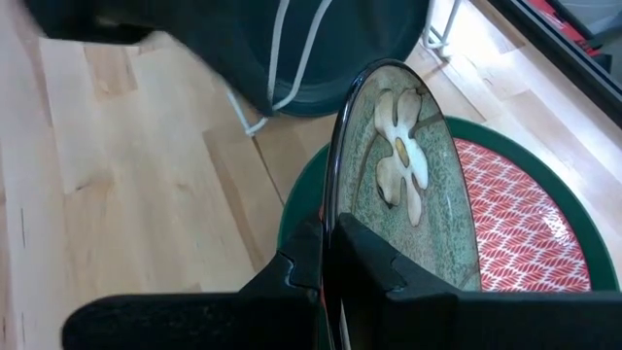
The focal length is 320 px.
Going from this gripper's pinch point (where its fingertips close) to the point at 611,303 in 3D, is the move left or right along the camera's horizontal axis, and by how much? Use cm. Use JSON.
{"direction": "right", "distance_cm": 2.3}

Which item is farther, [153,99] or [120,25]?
[153,99]

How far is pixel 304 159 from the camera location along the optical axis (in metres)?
0.303

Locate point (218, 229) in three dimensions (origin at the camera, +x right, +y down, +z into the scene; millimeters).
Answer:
(-78, 49, 270)

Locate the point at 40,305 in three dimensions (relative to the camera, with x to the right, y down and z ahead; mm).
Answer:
(-206, 103, 240)

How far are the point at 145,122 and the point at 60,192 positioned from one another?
0.317 ft

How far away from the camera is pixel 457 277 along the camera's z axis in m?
0.174

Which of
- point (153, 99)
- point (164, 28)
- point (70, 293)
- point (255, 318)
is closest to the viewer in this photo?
point (255, 318)

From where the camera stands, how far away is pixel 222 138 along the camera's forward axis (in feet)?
1.017

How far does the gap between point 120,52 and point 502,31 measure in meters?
0.460

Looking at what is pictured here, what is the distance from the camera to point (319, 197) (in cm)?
26.0

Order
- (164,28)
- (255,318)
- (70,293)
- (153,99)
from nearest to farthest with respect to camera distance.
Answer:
(255,318), (164,28), (70,293), (153,99)

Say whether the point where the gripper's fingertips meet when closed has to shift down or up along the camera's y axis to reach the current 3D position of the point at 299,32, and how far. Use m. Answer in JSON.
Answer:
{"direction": "up", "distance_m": 0.135}

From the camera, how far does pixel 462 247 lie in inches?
7.27

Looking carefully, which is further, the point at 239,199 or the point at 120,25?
the point at 239,199

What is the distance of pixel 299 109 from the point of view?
12.31 inches

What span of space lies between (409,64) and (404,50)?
5.9 centimetres

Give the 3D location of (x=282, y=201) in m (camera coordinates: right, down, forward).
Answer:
(-0.024, 0.026, 0.283)

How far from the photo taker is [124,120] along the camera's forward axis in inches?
12.42

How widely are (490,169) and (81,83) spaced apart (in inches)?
16.50

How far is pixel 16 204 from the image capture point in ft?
0.899

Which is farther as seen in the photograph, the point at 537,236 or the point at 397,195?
the point at 537,236

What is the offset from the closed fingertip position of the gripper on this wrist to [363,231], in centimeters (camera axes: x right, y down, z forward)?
(0.5, -0.2, -2.2)

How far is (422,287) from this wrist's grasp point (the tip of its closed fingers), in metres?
0.051

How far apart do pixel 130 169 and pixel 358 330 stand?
283mm

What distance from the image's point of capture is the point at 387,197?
13.3 cm

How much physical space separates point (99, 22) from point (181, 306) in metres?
0.169
